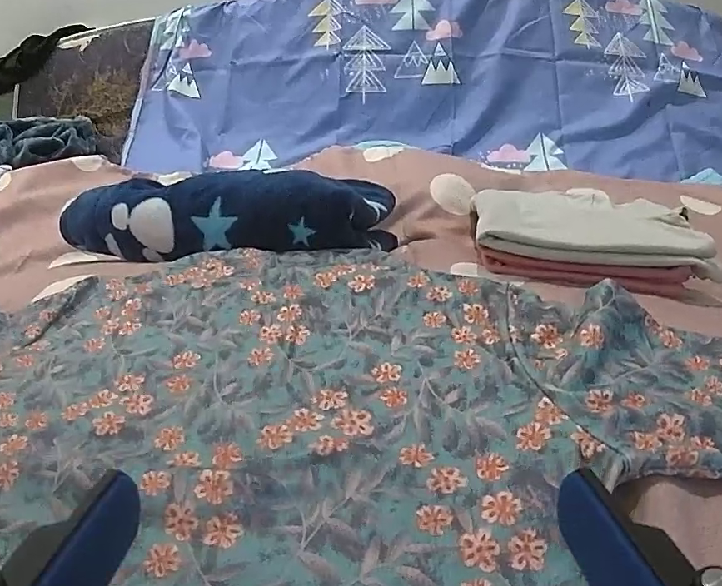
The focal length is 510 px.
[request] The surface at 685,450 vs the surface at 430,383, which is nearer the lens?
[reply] the surface at 685,450
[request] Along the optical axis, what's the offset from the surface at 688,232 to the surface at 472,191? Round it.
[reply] about 29cm
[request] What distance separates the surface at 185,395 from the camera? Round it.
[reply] about 30cm
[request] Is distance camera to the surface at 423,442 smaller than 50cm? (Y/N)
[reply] Y
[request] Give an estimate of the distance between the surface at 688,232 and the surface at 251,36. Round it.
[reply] about 104cm
